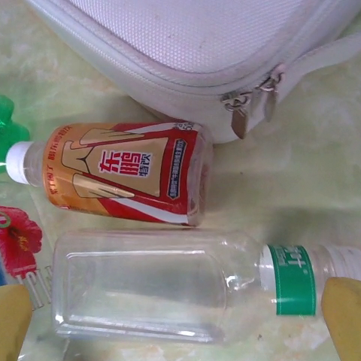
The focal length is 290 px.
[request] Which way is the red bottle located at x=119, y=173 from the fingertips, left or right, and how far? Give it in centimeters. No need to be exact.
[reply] 3 cm left
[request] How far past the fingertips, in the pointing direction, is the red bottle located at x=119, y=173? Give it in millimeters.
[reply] ~75 mm
